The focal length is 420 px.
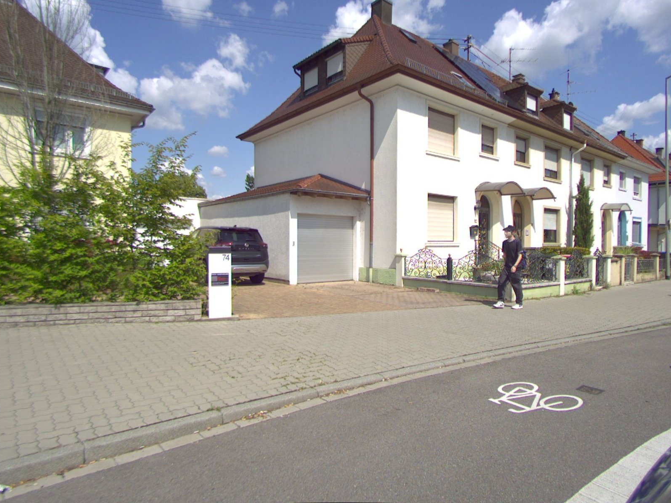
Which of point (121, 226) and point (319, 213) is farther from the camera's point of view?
point (319, 213)

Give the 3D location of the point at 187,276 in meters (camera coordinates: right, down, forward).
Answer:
(-2.44, 0.39, 6.94)

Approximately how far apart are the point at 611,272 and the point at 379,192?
309 inches

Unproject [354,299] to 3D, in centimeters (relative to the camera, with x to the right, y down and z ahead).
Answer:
(45, 109, 984)

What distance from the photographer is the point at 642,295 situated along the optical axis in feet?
36.8

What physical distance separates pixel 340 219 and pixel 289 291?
392cm

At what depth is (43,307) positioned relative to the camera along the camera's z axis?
6.24 meters

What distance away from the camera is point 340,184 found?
14.4 meters

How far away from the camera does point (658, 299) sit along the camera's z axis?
10399 millimetres

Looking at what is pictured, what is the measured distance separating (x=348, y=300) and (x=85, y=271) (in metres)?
5.21

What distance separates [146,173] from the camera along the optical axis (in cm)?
668

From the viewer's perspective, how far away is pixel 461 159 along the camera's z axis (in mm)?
14759

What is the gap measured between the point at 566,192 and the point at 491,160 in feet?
22.1

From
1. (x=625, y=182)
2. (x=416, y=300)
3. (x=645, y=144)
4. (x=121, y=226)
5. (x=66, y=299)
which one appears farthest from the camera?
(x=645, y=144)

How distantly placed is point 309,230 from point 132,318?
281 inches

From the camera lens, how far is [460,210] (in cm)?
1480

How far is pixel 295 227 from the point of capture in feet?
41.2

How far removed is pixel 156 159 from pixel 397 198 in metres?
7.58

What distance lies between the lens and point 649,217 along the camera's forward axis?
1107 inches

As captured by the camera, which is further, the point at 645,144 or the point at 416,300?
the point at 645,144

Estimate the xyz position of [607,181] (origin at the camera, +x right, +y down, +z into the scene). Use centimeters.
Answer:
(1556, -385, 2340)

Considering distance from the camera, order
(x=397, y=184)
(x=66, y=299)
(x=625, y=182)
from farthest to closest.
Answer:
(x=625, y=182) → (x=397, y=184) → (x=66, y=299)

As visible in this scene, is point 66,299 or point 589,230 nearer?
point 66,299
